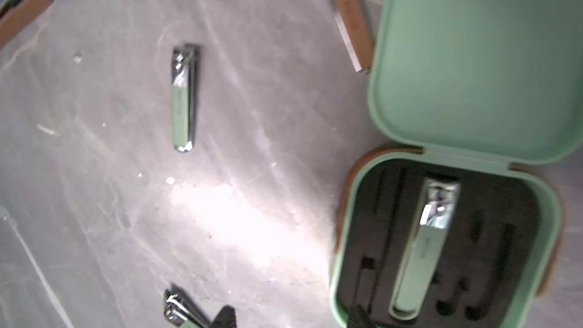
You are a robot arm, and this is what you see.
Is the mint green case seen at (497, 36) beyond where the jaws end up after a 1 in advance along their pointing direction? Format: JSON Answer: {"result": true}
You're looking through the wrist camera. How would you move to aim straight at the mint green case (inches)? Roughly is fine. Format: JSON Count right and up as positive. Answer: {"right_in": 4, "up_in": 4}
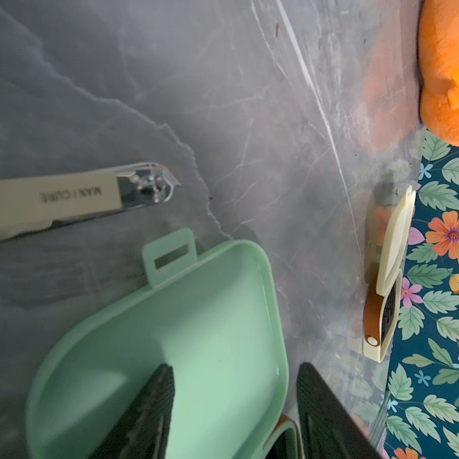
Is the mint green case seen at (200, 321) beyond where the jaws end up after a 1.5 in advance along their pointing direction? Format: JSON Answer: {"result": false}
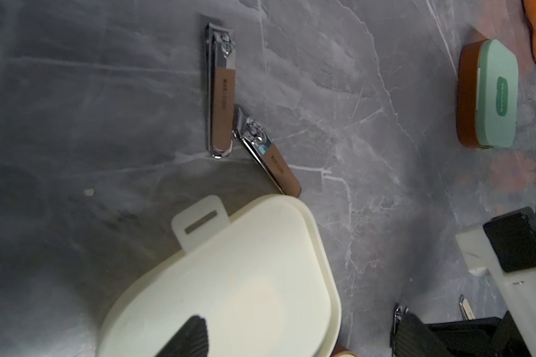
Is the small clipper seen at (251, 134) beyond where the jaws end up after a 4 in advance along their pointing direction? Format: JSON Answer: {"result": false}
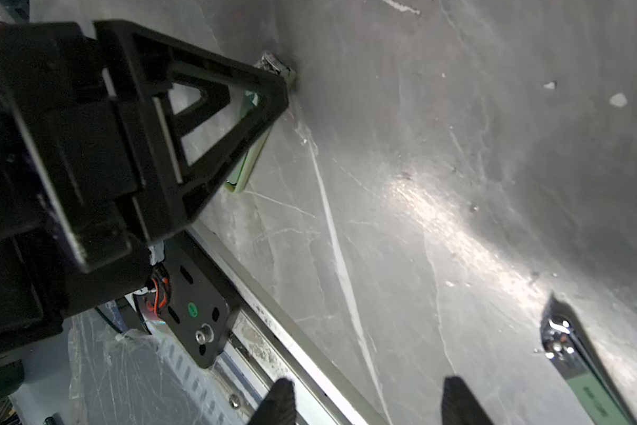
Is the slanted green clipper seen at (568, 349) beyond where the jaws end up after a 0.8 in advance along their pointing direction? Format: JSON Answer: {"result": true}
